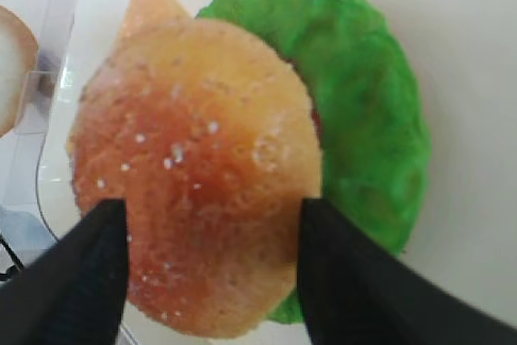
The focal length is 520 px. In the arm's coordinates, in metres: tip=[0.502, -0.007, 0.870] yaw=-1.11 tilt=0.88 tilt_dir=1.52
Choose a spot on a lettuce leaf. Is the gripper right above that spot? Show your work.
Lettuce leaf: at (336, 40)
Where the gripper would land: (220, 231)
Error right in the picture ≈ -0.002 m
Error up in the picture ≈ 0.052 m
Picture right, in the arm's axes = (cos(yaw), sin(yaw)) = (cos(-1.11), sin(-1.11)) = (0.445, -0.896)
Picture up, in the arm's axes = (-sin(yaw), cos(yaw)) = (0.896, 0.445)
Move = error right × picture right + error up × picture up = -0.002 × (0.445, -0.896) + 0.052 × (0.896, 0.445) = (0.046, 0.025) m
Target = tip + move = (0.502, -0.007) + (0.046, 0.025) = (0.548, 0.018) m
Length of the move = √(0.046² + 0.025²) = 0.052 m
Lined up (within 0.02 m)? 0.052 ≥ 0.02, so no
